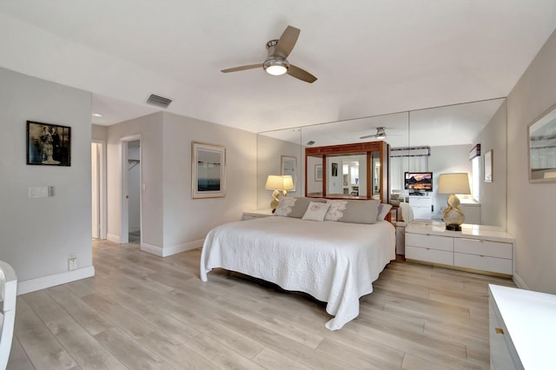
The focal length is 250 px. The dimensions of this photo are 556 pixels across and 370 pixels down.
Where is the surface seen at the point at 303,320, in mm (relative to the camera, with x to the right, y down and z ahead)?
(227, 1202, 2219)

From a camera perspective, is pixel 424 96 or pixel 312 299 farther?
pixel 424 96

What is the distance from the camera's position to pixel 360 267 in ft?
7.59

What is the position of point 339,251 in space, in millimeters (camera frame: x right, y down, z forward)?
(549, 596, 2248)

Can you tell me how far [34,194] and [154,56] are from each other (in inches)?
82.2

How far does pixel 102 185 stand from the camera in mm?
5148

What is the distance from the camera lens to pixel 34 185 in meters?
2.84

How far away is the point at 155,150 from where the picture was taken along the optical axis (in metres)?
4.25

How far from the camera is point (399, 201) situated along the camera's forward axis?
160 inches

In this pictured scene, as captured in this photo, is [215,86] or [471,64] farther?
[215,86]

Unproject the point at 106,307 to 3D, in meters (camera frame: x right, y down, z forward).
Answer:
(-1.68, 1.19, 2.45)

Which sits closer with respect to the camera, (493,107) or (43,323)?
(43,323)

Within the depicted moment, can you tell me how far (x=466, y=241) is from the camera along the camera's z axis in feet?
10.8

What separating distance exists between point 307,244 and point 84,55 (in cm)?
328

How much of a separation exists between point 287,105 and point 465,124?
112 inches

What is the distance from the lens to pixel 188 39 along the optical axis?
104 inches

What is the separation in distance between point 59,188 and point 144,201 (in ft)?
4.86

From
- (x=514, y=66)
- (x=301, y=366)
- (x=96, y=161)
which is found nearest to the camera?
(x=301, y=366)

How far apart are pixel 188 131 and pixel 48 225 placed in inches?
93.8

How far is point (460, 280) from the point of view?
3061 mm

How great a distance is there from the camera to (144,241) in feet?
14.7

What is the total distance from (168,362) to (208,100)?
3780mm

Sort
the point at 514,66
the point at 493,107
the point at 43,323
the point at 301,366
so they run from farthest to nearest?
1. the point at 493,107
2. the point at 514,66
3. the point at 43,323
4. the point at 301,366
